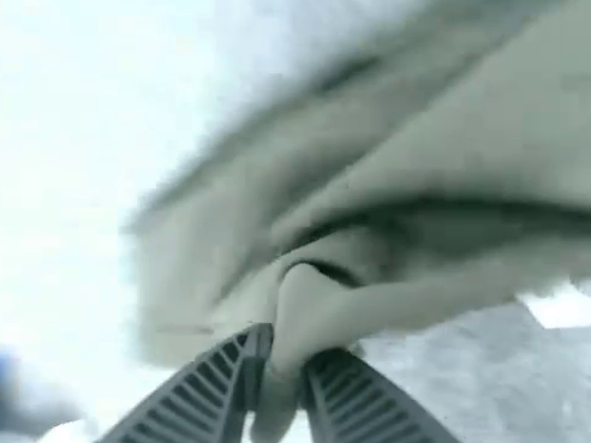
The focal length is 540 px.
[request] Can you see whether point (202, 384) or point (264, 100) is farther from the camera? Answer in a sentence.
[reply] In this photo, of point (202, 384) and point (264, 100), the more distant one is point (264, 100).
[request] Tell me the distance between the camera and point (151, 143). [m] Tell me briefly.
[reply] The photo places point (151, 143) at a depth of 0.247 m.
[request] Please report the distance between the lens and point (157, 309). [m] Tell me briefly.
[reply] From the lens, point (157, 309) is about 0.215 m away.
[request] How far back from the lens is point (73, 25) (m)? Tell me briefly.
[reply] Measured from the camera, point (73, 25) is 0.244 m away.
[request] Would you say point (323, 53) lies more than 0.4 m from where the camera is? Yes or no?
[reply] No.
[request] How far would I have to move to get from point (264, 100) to point (439, 341) in a straight line (m)? Tell me briefly.
[reply] Going straight from point (264, 100) to point (439, 341) covers 0.130 m.
[request] I want to know how far point (202, 384) is from point (323, 53). [m] Tell me briefly.
[reply] From point (202, 384) to point (323, 53) it is 0.176 m.
